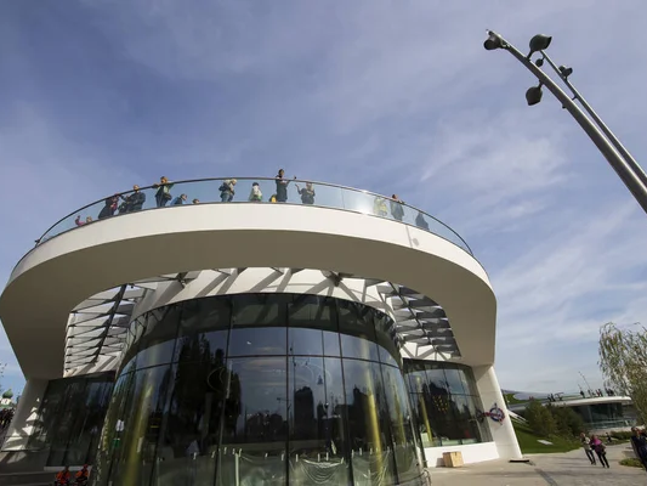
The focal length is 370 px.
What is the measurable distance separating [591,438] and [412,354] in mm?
8208

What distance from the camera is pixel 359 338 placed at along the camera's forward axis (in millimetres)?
12470

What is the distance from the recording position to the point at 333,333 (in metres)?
12.0

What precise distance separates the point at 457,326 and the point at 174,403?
11.2 m

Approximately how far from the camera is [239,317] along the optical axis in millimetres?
11571

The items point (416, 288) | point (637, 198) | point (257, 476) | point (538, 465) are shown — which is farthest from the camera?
point (538, 465)

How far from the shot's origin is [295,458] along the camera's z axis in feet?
32.2

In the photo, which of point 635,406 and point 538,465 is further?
point 538,465

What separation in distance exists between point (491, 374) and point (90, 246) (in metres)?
22.2

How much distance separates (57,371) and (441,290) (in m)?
20.3

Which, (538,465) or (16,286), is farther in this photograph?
(538,465)

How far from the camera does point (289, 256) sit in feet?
33.8

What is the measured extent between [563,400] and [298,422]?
63.7m

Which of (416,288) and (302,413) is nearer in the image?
(302,413)

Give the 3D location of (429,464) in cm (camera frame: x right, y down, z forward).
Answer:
(523, 1100, 1869)

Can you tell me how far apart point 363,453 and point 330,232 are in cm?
641

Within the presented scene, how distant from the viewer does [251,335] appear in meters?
11.3

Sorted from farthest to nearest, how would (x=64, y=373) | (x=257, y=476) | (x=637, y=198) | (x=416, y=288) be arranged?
(x=64, y=373)
(x=416, y=288)
(x=257, y=476)
(x=637, y=198)

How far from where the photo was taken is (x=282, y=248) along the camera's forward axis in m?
9.92

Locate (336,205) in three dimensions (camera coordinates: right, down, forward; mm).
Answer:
(353, -990, 10034)

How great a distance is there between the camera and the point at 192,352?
36.8 ft

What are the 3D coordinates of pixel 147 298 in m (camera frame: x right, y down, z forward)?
(-6.53, 2.06, 13.61)

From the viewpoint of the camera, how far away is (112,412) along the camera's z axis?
40.6ft
